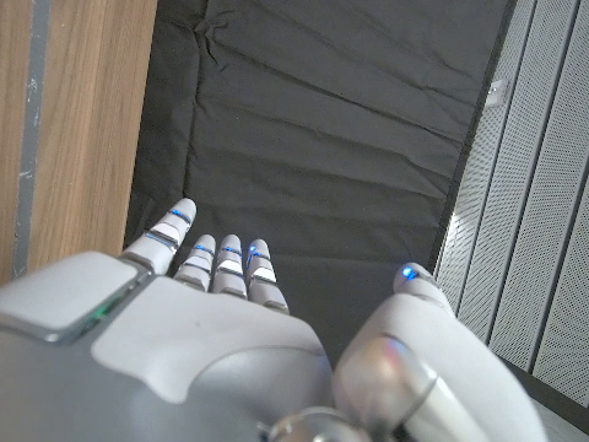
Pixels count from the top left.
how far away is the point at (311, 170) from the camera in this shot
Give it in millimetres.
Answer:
about 675 millimetres
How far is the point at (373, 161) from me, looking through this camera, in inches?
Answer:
about 29.1 inches
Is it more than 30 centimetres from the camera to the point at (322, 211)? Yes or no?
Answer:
yes
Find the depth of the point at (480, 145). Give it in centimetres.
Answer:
about 160.0 centimetres
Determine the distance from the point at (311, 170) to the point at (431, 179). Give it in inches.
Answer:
about 15.2 inches
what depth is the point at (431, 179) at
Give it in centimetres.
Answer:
about 81.6 centimetres
